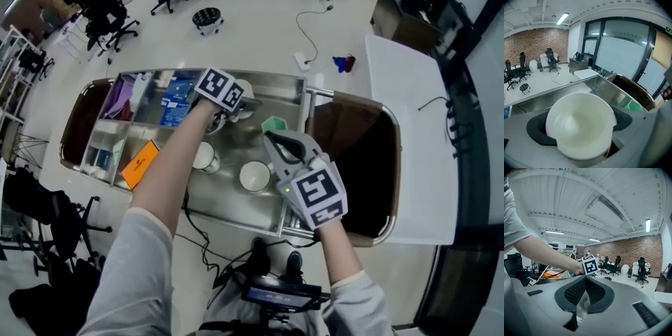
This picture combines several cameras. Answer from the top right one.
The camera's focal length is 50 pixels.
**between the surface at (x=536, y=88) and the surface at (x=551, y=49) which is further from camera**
the surface at (x=551, y=49)

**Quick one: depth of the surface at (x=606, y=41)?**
148 centimeters

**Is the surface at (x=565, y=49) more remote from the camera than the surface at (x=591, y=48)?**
yes

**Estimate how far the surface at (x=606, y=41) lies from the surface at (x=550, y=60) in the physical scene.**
261 centimeters

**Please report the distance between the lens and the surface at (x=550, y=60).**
187 centimeters

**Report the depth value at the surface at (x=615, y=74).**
39 centimeters

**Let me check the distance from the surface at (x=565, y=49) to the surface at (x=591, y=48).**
194 centimeters

